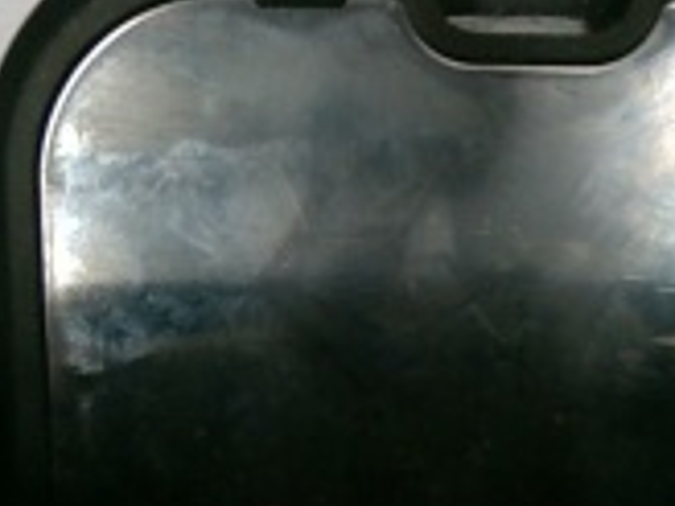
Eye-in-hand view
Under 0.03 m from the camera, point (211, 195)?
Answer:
no
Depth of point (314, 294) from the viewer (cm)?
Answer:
About 6.9 cm.
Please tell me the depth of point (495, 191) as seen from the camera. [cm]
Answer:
About 6.7 cm from the camera.
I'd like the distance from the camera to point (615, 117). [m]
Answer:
I'd say 0.065 m.
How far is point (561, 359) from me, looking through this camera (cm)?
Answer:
The camera is 6.9 cm from point (561, 359).
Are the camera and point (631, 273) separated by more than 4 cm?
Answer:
yes
